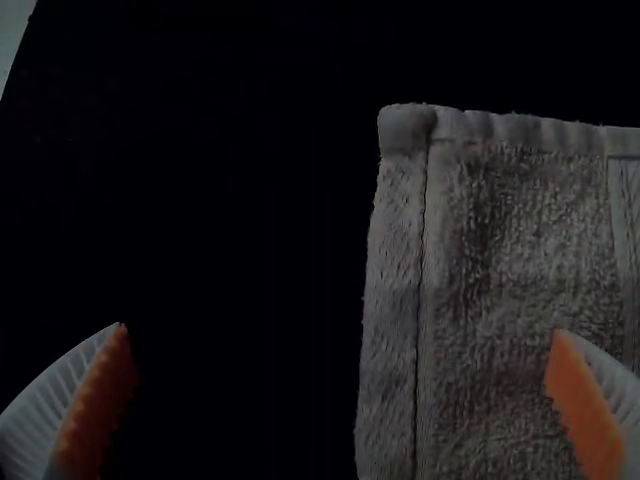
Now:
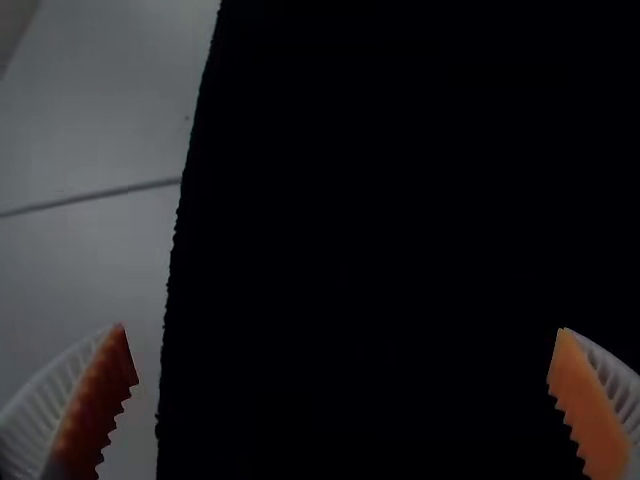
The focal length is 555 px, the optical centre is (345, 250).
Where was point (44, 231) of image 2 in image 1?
out of view
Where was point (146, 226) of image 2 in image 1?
out of view
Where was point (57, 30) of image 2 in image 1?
out of view
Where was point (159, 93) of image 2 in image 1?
out of view
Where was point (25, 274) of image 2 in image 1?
out of view
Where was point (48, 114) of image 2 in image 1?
out of view
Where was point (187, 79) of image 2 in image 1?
out of view
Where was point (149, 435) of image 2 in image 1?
out of view
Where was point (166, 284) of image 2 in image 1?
out of view
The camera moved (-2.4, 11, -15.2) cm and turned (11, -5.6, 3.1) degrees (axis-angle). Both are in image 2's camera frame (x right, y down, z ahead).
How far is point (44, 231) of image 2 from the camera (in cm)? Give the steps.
Match in image 1: out of view, so can't triangulate
Depth by eye ≈ 30.4 cm
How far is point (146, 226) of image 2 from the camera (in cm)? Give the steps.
Match in image 1: out of view, so can't triangulate
Depth by eye ≈ 28.6 cm
